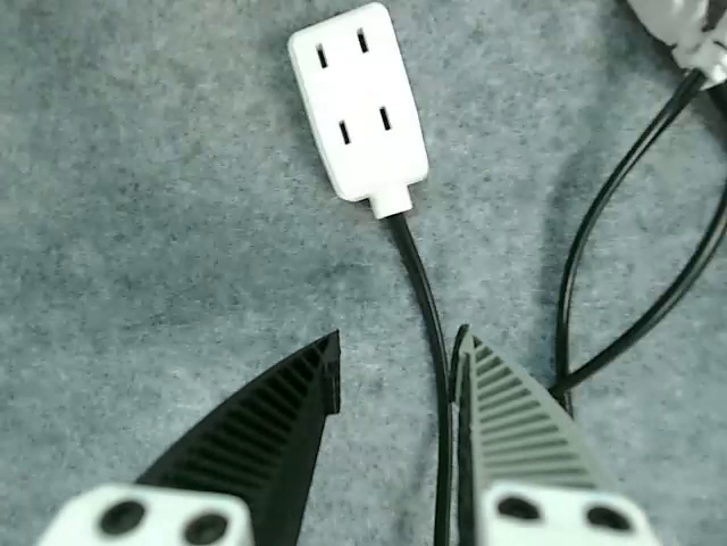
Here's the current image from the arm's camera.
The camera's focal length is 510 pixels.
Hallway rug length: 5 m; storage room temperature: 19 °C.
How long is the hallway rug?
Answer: The hallway rug is 5 m long.
Let me know the depth of the white outlet socket at (x=358, y=102). Use metres. Tell me briefly.
Answer: Close to 0.141 meters.
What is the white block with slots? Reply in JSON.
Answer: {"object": "power outlet"}
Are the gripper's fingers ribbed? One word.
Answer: Yes
Would the point at (x=138, y=228) be more than 0.09 meters from the camera in this shot? (yes/no)
Answer: yes
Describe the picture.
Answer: A gripper's two ribbed fingers reach over a mottled grey-blue surface where a white power outlet block on a black cord lies, with more black cable to the right.
